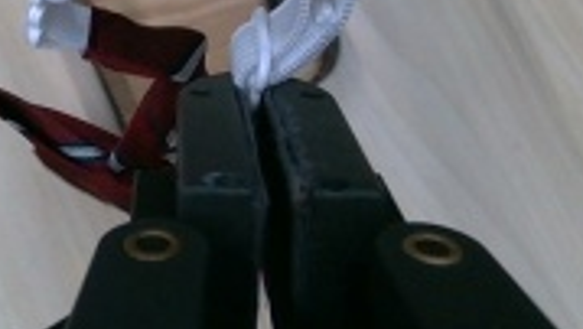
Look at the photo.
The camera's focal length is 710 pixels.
Relative to the camera, the surface at [389, 219] sits at a depth of 78 mm.
Depth-wise, of the surface at [516, 304] and the surface at [467, 66], the nearer is the surface at [516, 304].
The surface at [350, 184] is at a depth of 79 mm.
Relative to the camera, the surface at [425, 304] sits at a depth of 66 mm.
From the viewpoint of this photo, the surface at [301, 320] is 80 mm away.
The estimated distance from the surface at [516, 304] to the surface at [249, 288] is 26 mm.
The surface at [467, 66] and the surface at [389, 219] are 276 mm apart.
